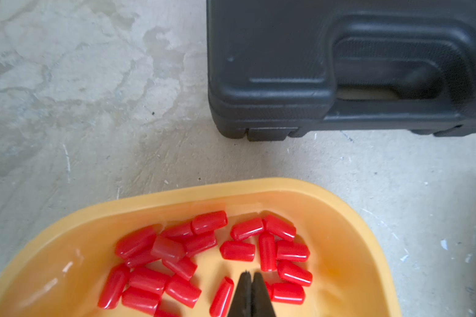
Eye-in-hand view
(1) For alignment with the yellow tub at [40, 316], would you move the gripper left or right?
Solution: left
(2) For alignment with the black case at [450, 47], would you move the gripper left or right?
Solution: right
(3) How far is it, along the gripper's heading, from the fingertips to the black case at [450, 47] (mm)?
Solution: 85 mm
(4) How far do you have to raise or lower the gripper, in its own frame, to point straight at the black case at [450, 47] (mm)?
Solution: 93 mm up
